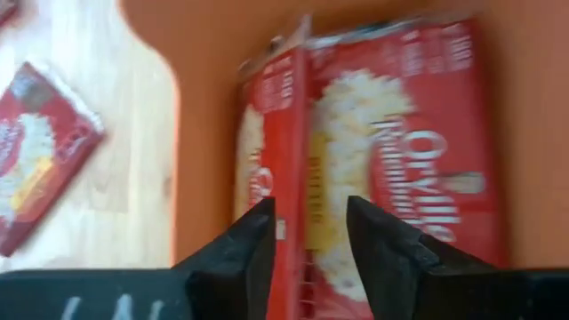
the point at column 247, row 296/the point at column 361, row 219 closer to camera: point at column 247, row 296
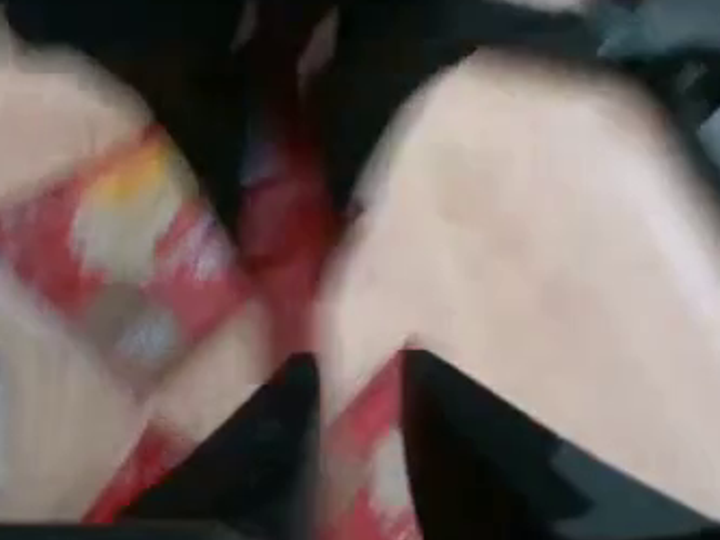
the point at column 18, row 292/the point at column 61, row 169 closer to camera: point at column 18, row 292
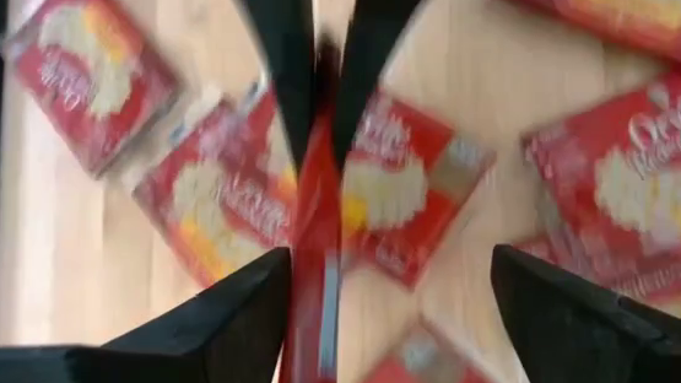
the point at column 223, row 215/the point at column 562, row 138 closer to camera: point at column 562, row 138
